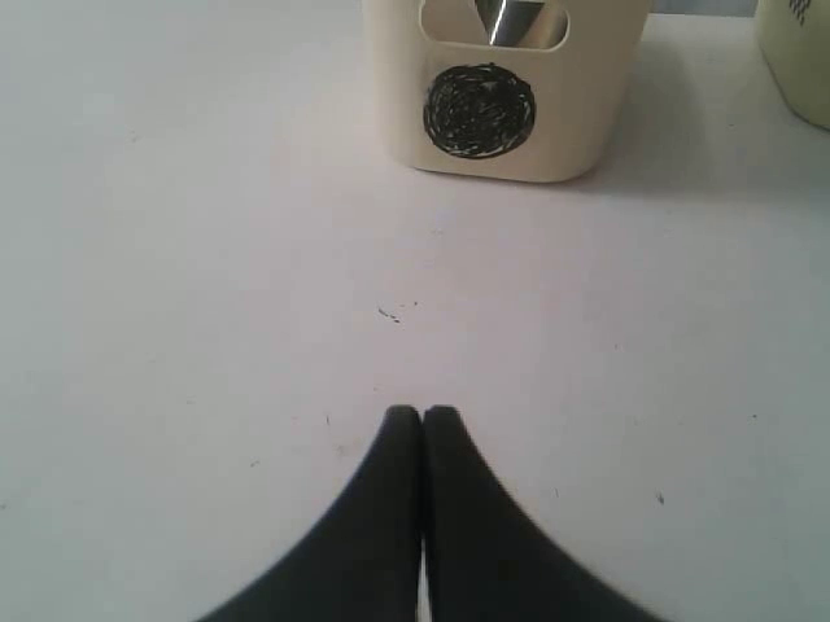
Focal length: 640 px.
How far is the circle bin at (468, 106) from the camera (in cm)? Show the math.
Physical size ≈ 14.8 cm
Opposite edges: (376, 91), (623, 91)
Apparent size = 623 − 376 = 247 px
Distance = focal length × physical size / apparent size = 640 × 14.8 / 247 = 38.3 cm
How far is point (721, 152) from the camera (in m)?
0.460
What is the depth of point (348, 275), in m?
0.356
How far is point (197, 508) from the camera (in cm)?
25.1
